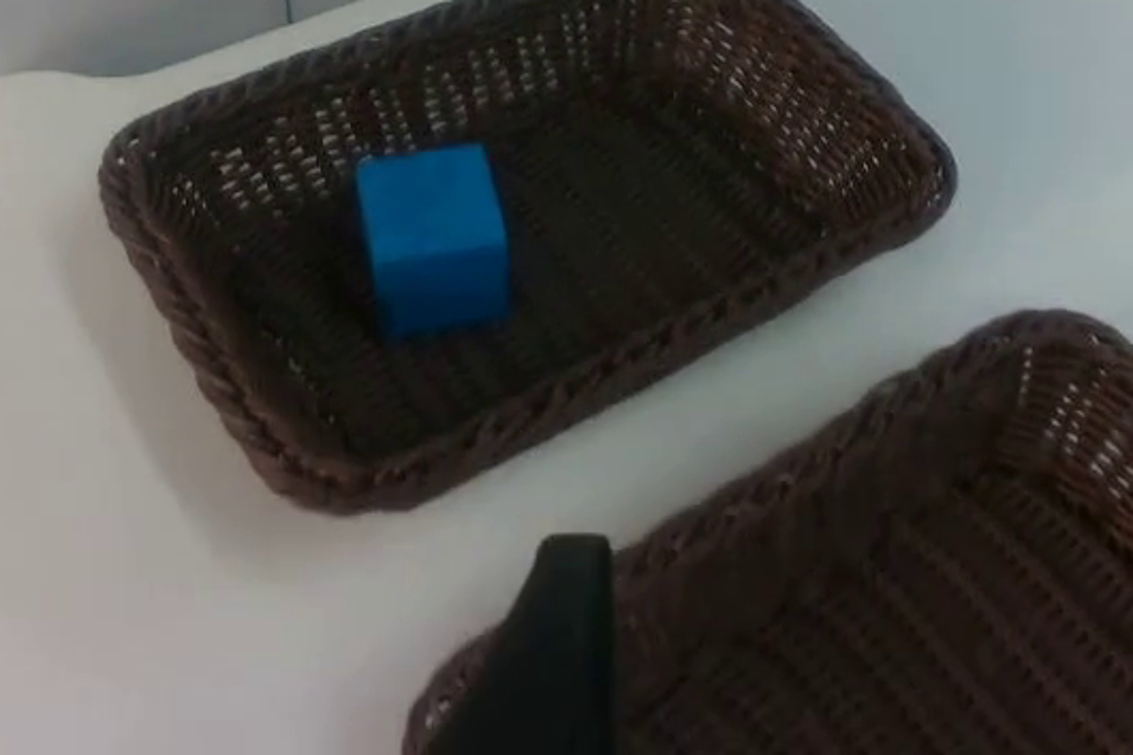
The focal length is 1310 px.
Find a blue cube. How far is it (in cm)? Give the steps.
Pixel: (430, 236)
Edge pixels: (423, 151), (449, 331)
Apparent size = sqrt((449 - 423)**2 + (331 - 151)**2) = 182 px
Real size ~ 6.9 cm
Depth = focal length * real size / apparent size = 1310 * 6.9 / 182 = 49.7 cm
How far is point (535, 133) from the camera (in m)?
0.582
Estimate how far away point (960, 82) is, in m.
0.649
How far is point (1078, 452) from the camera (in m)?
0.482
